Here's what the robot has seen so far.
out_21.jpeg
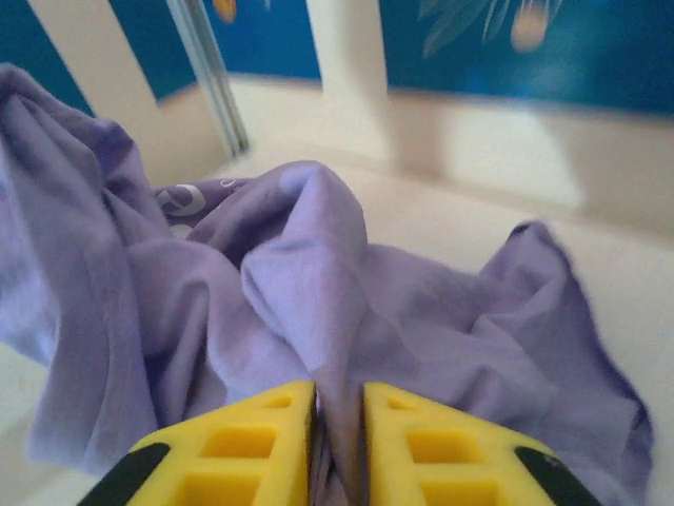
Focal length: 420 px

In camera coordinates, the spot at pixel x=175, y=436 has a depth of 6.7 centimetres.
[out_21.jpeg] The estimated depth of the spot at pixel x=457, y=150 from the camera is 58.0 centimetres.
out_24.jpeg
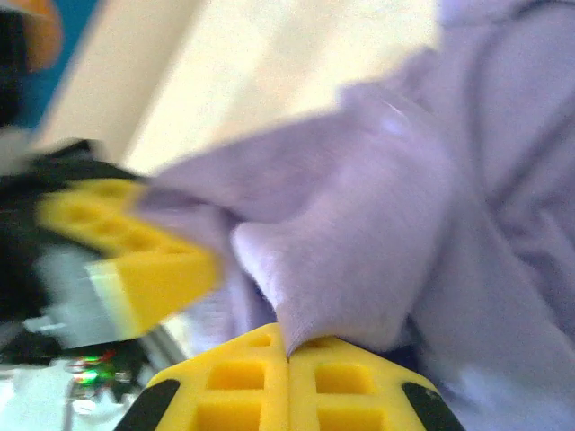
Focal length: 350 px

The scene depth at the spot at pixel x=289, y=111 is 40.1 centimetres.
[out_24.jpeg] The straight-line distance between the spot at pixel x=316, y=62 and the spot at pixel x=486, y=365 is 34.1 centimetres.
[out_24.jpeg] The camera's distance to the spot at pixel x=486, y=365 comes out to 17.1 centimetres.
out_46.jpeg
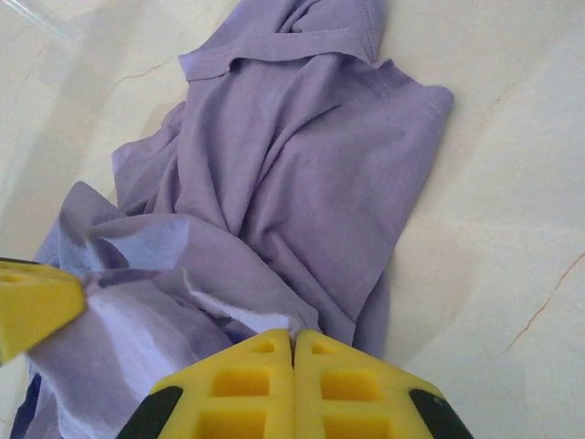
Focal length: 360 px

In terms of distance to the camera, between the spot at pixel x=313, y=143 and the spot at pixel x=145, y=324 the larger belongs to the spot at pixel x=313, y=143.
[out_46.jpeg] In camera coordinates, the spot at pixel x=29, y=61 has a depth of 50.3 centimetres.
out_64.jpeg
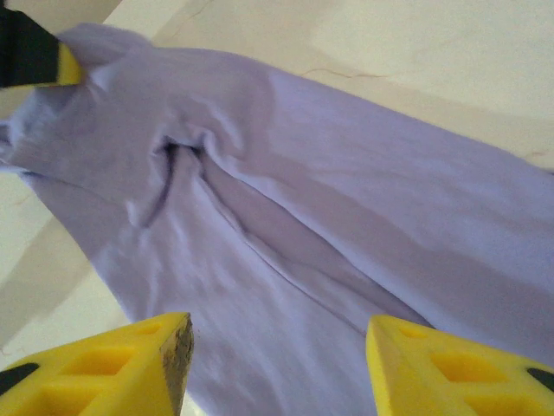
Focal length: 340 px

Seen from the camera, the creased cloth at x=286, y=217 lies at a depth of 25.8 centimetres.
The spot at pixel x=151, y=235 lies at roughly 29.3 centimetres from the camera.
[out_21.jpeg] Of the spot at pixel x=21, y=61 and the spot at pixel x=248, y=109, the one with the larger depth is the spot at pixel x=248, y=109.
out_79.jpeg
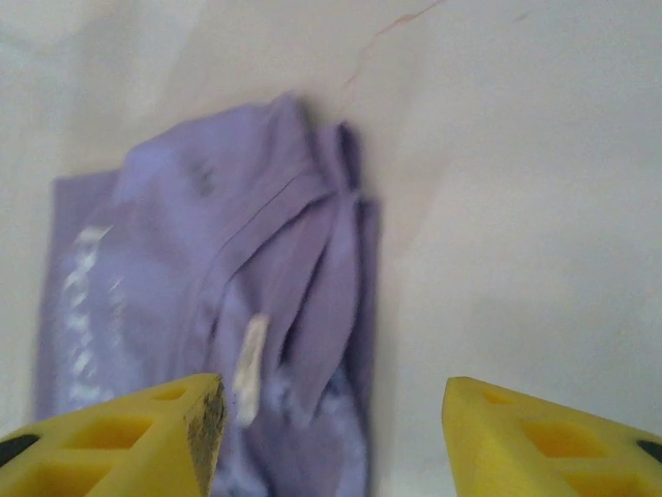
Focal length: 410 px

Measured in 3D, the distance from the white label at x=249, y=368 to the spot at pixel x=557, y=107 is 19.2 centimetres.
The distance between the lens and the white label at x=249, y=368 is 21.6 centimetres.
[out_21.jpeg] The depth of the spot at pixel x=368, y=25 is 55.0 centimetres.
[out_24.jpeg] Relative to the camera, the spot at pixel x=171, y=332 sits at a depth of 40.9 centimetres.
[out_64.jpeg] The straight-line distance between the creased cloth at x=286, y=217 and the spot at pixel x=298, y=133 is 7.3 centimetres.
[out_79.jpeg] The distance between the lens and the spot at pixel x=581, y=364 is 16.4 centimetres.
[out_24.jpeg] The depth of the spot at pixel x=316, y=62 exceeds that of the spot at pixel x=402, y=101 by 14.1 centimetres.
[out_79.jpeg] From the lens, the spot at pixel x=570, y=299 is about 16.7 centimetres away.
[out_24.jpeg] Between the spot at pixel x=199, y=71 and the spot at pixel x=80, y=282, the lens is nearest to the spot at pixel x=80, y=282.
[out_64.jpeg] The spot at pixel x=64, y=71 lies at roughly 29.9 centimetres from the camera.
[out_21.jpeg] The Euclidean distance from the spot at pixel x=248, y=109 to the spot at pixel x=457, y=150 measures 44.9 centimetres.
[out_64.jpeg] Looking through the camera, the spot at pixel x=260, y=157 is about 28.2 centimetres away.
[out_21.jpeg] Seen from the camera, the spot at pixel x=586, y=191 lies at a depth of 49.9 centimetres.
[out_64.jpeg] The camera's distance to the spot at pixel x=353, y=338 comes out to 20.7 centimetres.
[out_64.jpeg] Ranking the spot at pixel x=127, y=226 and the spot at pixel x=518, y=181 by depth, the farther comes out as the spot at pixel x=127, y=226.
